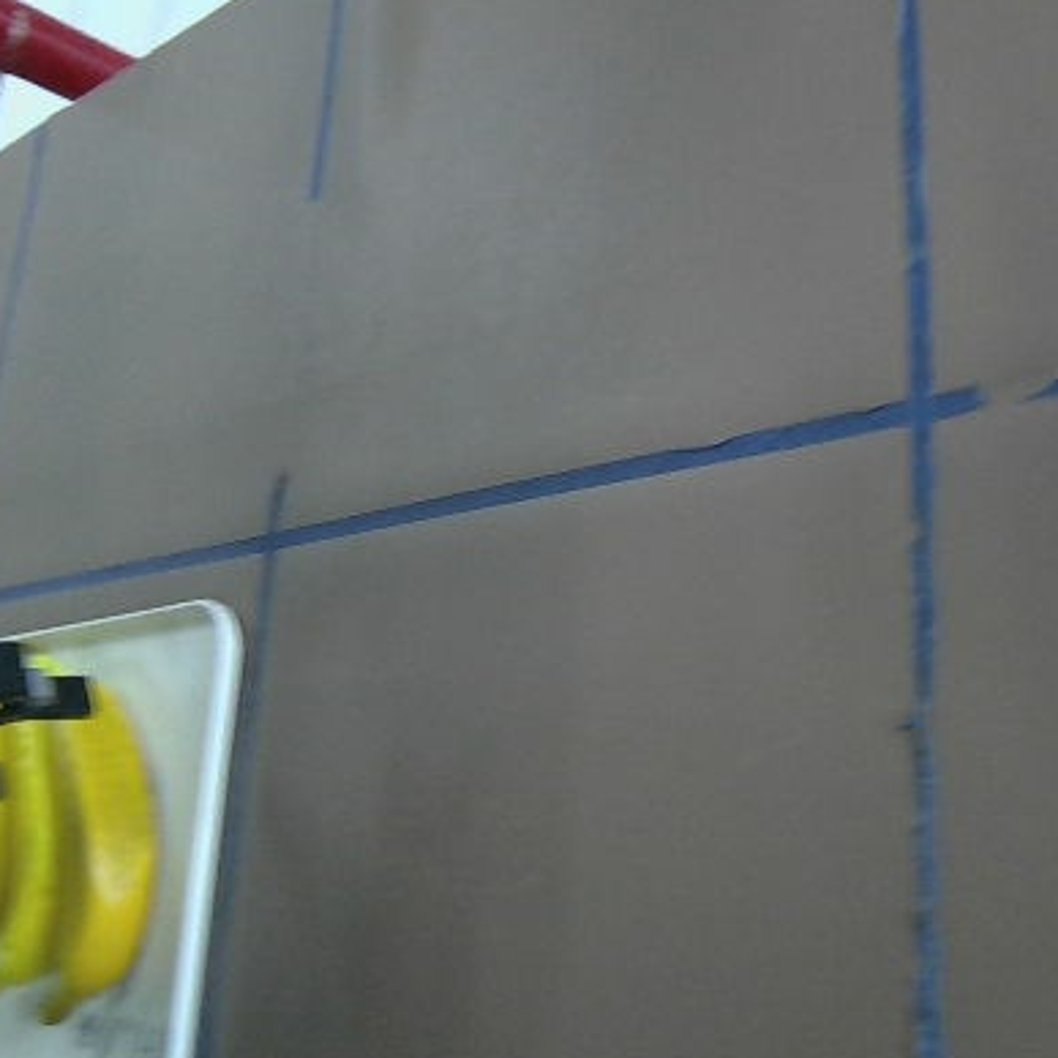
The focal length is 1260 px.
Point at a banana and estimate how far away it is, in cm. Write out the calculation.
Location: (104, 786)
Opposite edges: (97, 992), (109, 690)
Span in the image = √((109 − 97)² + (992 − 690)²) = 302 px
Real span ≈ 17.1 cm
Distance from the camera = focal length × real span / span in the image = 1260 × 17.1 / 302 = 71.3 cm
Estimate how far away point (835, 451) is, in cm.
47.7
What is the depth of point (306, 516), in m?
0.679
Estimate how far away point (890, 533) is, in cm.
45.3
